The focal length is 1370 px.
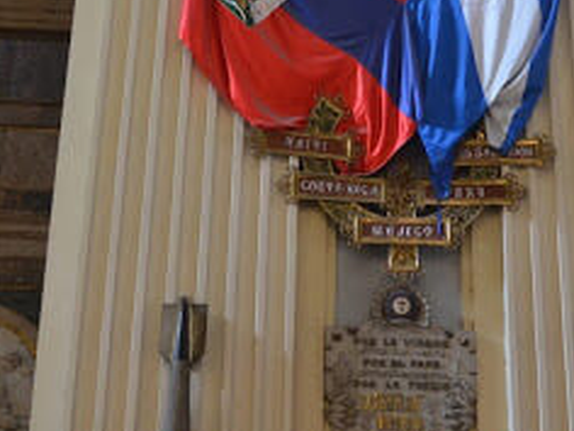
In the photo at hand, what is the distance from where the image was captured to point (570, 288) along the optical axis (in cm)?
676

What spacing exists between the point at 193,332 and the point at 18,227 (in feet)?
17.6

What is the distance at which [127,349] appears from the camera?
6.42 metres

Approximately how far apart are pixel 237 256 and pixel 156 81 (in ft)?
3.34

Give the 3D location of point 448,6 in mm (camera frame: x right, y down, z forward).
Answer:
(872, -1129, 7332)

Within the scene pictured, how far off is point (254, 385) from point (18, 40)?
6688 mm

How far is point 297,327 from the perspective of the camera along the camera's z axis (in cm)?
668

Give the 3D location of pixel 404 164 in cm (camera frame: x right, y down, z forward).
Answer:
(61, -27, 709)

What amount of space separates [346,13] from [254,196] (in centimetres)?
116

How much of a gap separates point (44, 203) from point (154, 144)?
478cm

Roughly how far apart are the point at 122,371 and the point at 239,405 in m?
0.56

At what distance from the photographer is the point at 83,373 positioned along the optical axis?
6.32 metres

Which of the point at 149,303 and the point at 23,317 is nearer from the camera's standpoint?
the point at 149,303

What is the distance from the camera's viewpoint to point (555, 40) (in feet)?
24.4

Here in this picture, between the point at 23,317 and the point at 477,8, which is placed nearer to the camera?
the point at 477,8

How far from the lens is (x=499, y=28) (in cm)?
724

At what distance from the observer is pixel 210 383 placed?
637 centimetres

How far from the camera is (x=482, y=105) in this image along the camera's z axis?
704 cm

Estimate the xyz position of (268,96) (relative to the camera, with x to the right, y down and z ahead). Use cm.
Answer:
(-9, -61, 702)

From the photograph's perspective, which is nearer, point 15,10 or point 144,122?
point 144,122

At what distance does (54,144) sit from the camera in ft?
38.5
